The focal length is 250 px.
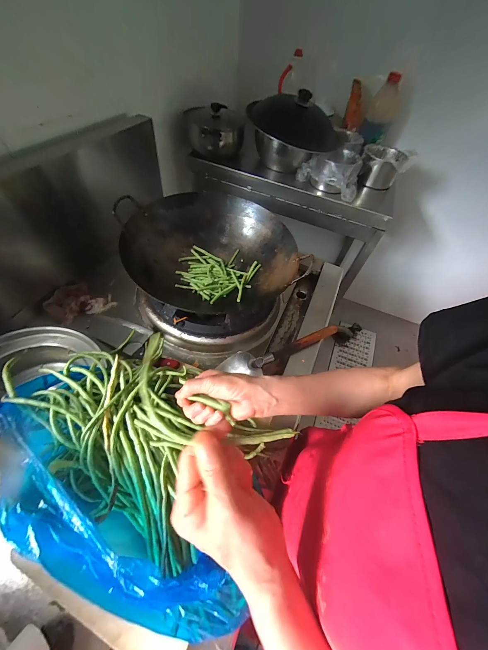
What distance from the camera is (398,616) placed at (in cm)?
14.4

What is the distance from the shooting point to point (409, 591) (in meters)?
0.147

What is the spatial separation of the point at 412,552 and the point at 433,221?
1.427 m

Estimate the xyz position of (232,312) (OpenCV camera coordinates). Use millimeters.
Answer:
(-29, -30, 628)

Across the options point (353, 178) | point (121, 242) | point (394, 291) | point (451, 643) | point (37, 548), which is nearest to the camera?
point (451, 643)

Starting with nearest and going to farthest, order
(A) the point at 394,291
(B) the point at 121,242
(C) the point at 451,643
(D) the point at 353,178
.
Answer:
(C) the point at 451,643, (B) the point at 121,242, (D) the point at 353,178, (A) the point at 394,291

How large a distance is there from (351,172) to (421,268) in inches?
33.74

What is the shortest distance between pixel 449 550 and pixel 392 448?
0.061m

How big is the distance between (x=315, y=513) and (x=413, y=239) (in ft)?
4.605

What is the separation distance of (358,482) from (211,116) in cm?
114.0

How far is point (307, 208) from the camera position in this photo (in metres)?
0.928

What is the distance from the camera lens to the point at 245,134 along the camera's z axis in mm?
899

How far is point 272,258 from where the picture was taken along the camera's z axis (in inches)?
28.25

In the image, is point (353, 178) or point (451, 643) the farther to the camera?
point (353, 178)

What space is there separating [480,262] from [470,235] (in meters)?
0.186

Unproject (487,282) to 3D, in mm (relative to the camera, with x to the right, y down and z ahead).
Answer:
(1304, -225, 1353)

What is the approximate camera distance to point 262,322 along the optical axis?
0.662 meters

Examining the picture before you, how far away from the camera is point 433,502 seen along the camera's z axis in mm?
161

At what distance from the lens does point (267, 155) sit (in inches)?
36.01

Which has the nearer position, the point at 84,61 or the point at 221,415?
the point at 221,415

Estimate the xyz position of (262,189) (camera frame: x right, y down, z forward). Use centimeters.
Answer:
(7.1, -50.8, 94.8)

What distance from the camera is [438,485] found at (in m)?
0.164

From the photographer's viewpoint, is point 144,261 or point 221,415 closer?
point 221,415
